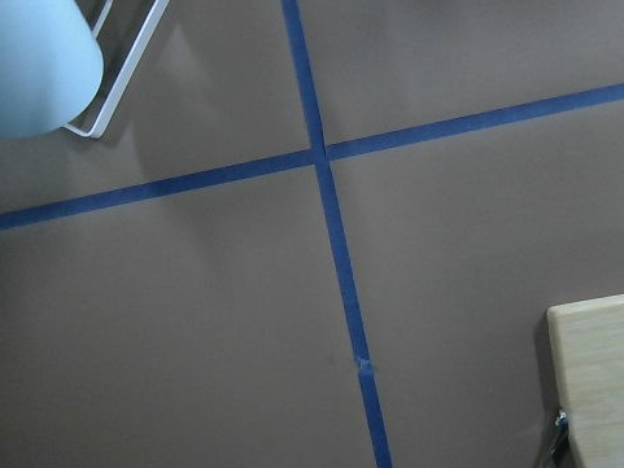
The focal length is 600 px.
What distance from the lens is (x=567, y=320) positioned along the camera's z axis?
0.352 m

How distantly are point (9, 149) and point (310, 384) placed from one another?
0.781 ft

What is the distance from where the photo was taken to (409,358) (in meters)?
0.376

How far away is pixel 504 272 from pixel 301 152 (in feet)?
0.479

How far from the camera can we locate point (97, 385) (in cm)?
39.1

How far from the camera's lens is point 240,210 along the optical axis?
378mm

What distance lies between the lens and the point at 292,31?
369 millimetres

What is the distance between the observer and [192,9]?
373 millimetres

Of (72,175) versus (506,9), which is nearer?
(506,9)

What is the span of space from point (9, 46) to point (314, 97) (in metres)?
0.173

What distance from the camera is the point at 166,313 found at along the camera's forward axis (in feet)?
1.265

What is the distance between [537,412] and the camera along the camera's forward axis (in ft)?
1.218

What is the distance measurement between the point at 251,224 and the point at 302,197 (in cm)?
3.7

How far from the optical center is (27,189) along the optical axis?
0.388 m

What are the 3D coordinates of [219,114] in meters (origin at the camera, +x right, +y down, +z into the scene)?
(-0.057, -0.074, 0.376)

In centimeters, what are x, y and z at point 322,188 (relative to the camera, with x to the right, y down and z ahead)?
(0.6, -2.8, 37.4)

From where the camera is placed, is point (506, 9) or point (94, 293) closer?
point (506, 9)

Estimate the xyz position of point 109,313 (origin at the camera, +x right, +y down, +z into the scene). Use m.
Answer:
(-0.127, 0.050, 0.388)

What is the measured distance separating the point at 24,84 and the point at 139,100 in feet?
0.383

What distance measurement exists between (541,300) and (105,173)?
0.925 ft
